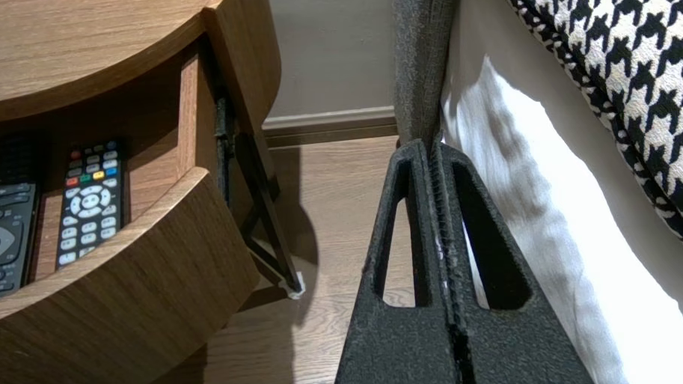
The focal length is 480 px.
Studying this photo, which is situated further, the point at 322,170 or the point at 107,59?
the point at 322,170

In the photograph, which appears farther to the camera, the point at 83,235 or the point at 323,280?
the point at 323,280

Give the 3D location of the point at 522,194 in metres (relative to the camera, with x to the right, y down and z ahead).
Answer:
(0.130, 0.002, 0.334)

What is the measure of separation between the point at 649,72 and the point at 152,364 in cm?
34.6

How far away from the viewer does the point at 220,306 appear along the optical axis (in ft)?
1.179

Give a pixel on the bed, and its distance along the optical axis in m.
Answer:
(566, 275), 0.291 m

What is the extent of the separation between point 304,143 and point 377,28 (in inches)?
13.79

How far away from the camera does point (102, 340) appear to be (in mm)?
290

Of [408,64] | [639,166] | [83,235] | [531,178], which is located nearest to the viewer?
[639,166]

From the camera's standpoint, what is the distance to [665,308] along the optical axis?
24.7 centimetres

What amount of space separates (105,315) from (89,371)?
47 millimetres

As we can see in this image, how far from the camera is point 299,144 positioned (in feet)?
3.613

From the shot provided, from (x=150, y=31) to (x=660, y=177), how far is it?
0.372 meters

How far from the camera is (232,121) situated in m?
0.479

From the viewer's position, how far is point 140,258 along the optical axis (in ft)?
0.911

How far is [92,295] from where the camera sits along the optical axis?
0.266 meters

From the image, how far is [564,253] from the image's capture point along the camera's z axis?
291 mm

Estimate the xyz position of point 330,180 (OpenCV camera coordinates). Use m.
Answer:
(-0.020, -0.024, 1.030)
